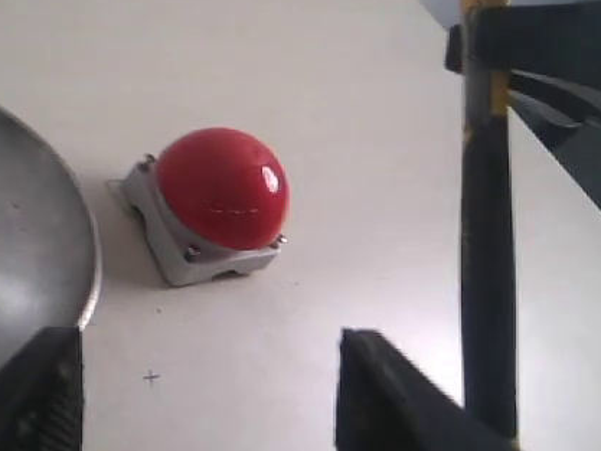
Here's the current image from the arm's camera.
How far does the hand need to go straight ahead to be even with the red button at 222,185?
0.288 m.

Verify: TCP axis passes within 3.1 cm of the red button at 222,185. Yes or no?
no

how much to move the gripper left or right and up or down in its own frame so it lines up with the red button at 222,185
Right by 0.006 m, then down by 0.071 m.

